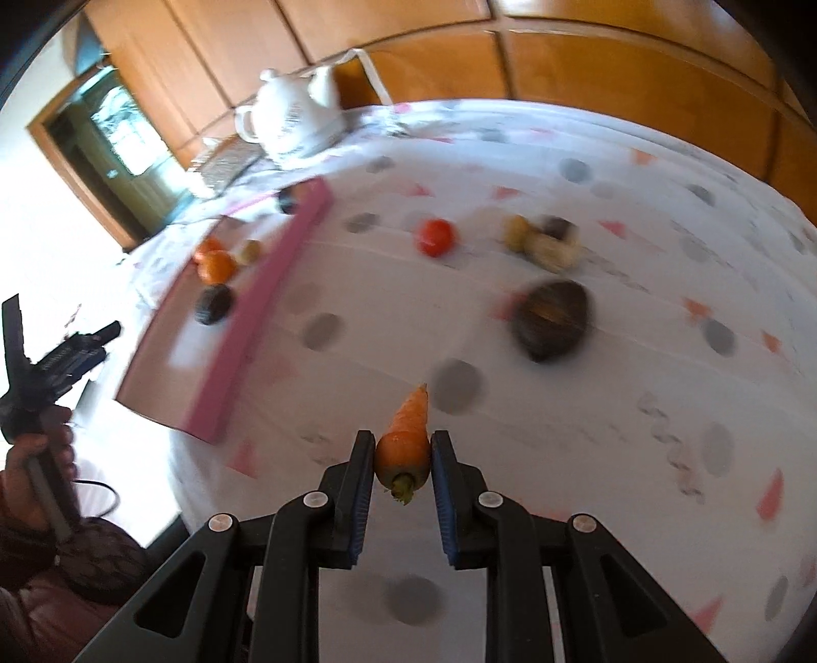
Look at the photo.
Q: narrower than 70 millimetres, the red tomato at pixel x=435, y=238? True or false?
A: True.
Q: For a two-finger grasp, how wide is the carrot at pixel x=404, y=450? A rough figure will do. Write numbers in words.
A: Eighteen millimetres.
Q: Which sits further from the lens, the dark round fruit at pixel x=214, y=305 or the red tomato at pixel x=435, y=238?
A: The dark round fruit.
